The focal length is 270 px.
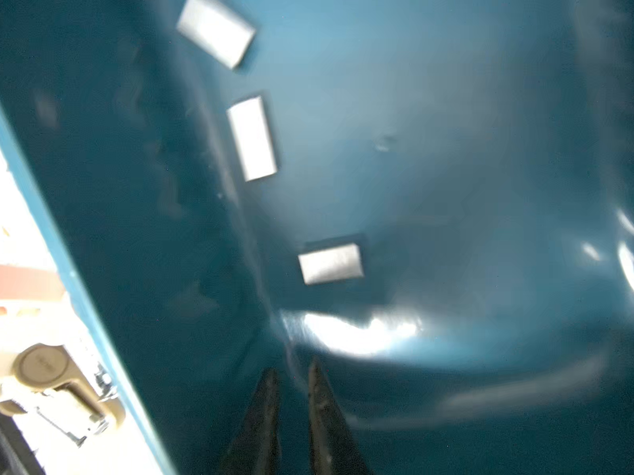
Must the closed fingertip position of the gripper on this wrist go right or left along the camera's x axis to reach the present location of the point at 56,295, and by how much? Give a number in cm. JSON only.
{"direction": "left", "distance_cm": 10.3}

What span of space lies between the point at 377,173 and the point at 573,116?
0.061m

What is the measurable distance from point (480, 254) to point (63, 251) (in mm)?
129

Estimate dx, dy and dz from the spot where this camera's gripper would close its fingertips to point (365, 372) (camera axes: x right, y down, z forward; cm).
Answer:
(3.1, 0.7, 2.6)

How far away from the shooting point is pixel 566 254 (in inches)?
4.00

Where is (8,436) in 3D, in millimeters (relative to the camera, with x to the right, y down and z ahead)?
(-207, 125, 163)

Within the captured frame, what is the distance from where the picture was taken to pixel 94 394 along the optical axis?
0.468 feet

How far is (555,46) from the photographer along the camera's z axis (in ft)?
0.284

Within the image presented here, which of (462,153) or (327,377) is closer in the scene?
(462,153)

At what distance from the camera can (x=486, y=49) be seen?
0.088m

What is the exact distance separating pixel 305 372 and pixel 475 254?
8.4 centimetres

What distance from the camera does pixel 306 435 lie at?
0.110m

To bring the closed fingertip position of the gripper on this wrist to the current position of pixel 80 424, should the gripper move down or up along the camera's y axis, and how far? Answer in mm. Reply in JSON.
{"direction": "down", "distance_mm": 47}

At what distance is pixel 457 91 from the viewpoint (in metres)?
0.092

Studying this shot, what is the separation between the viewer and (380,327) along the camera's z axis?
116 millimetres

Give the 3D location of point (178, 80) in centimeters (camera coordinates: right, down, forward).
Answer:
(-5.2, -5.5, 9.4)

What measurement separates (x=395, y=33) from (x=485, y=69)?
0.031m

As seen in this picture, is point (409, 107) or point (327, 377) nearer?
point (409, 107)

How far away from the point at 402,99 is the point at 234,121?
0.061 m

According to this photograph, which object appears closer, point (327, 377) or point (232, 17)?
point (232, 17)

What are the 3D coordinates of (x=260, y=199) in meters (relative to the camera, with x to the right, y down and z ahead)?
(-0.023, -0.015, 0.107)

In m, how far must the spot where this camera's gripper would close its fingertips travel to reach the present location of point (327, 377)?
0.033

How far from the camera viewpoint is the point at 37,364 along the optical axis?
130mm

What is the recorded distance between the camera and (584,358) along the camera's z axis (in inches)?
4.31

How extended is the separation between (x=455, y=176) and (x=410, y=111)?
0.027 m
